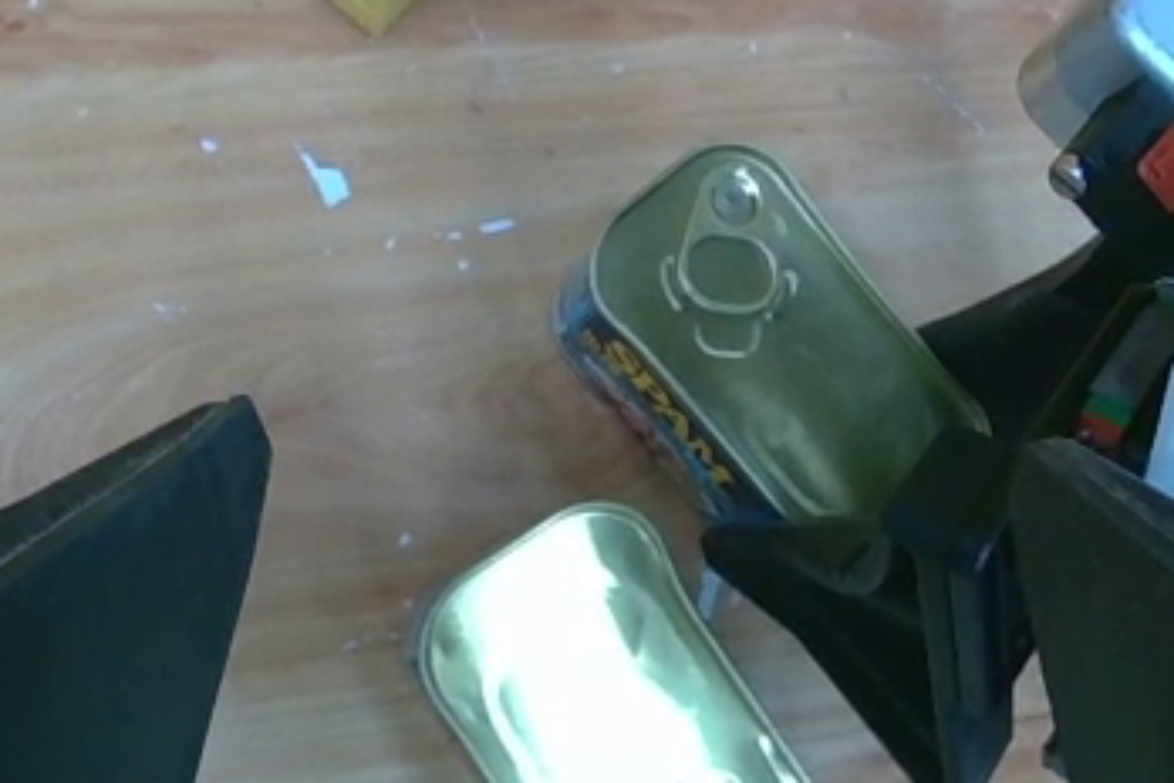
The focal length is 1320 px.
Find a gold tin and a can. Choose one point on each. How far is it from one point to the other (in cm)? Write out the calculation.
Gold tin: at (578, 680), depth ≈ 26.0 cm
Can: at (723, 315), depth ≈ 28.5 cm
Offset in the image plane ≈ 7.8 cm
Depth offset = 28.5 − 26.0 = 2.5 cm
Straight-line distance = √(offset in the image plane² + depth offset²) = √(7.8² + 2.5²) = 8.2 cm
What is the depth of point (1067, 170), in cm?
17.4
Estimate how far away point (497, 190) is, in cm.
32.7
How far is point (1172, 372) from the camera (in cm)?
19.1
